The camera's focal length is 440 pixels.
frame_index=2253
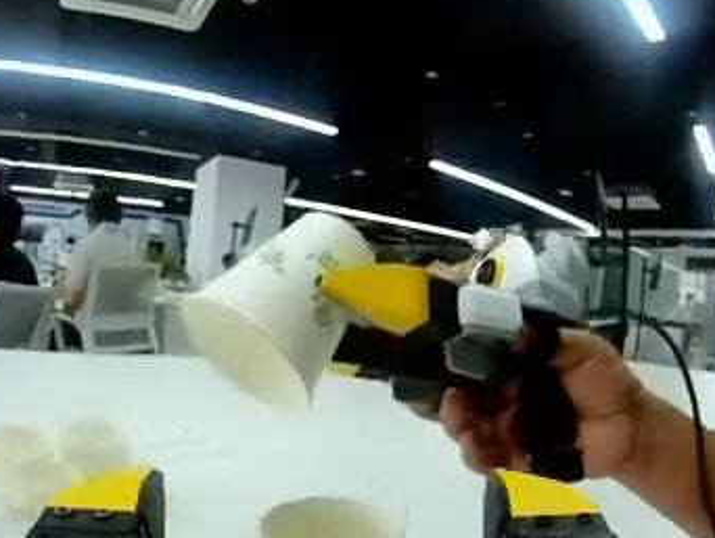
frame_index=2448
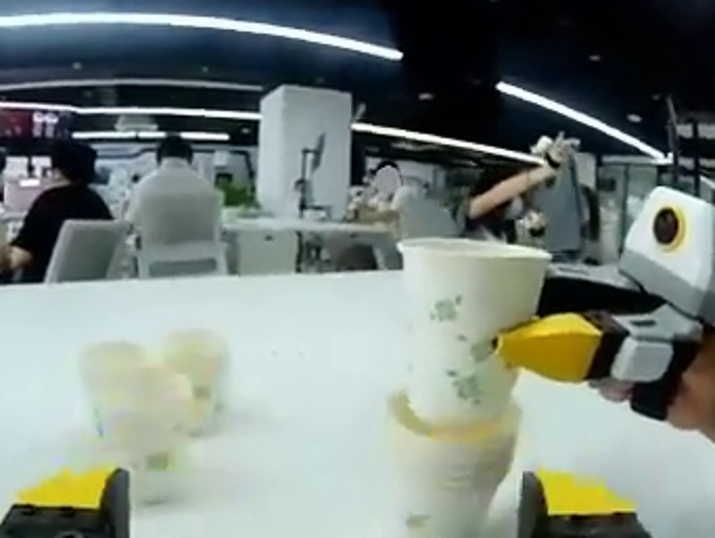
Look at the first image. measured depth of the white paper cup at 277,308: 0.2 m
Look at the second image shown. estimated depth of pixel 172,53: 4.4 m
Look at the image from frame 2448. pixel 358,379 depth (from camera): 0.5 m
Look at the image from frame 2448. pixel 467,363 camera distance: 0.2 m
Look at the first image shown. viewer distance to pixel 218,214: 4.7 m
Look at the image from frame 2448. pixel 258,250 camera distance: 3.0 m
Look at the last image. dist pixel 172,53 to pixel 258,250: 3.1 m
